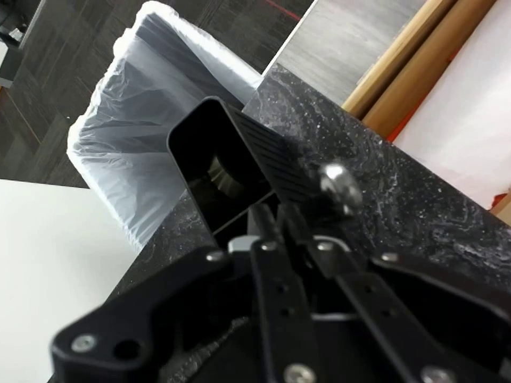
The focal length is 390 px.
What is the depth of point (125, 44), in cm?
77.2
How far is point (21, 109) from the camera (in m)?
2.362
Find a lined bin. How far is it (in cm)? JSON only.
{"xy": [119, 125], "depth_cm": 85.4}
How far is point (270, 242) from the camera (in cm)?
13.2
